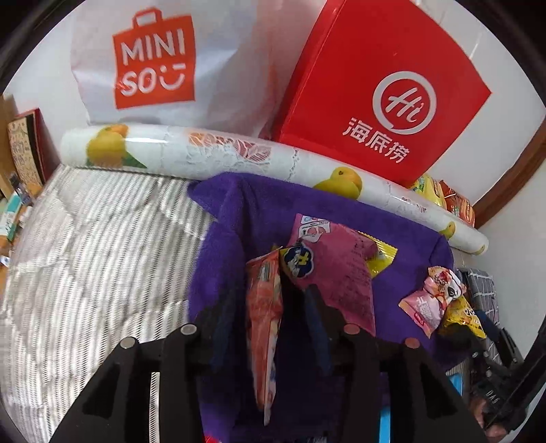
1. Can you tell how far point x=217, y=234 is from the camera, in centimeters? Round it. Spell it out.
Fourteen centimetres.
2. Can you tell how far the orange-pink packet near x=262, y=324 is from the camera, in centimeters? Round it. Spell it out.
Twelve centimetres.
3. Can you tell how far point x=370, y=324 is from the camera, in centimeters? Round it. Spell it out.
Twelve centimetres.
4. Can you tell how far the purple towel near x=239, y=220 is from the camera, in centimeters? Round it. Spell it out.
Sixteen centimetres.
5. Can you tell how far point x=377, y=250 is from the camera, in centimeters? Round it. Spell it out.
Seventeen centimetres.
6. Can you tell how far the magenta packet near x=341, y=265 is from the camera, in centimeters? Round it. Spell it out.
Fourteen centimetres.
7. How much farther off is point x=281, y=97 than point x=205, y=149, in centimeters? Round it. Spell it out.
Seven centimetres.
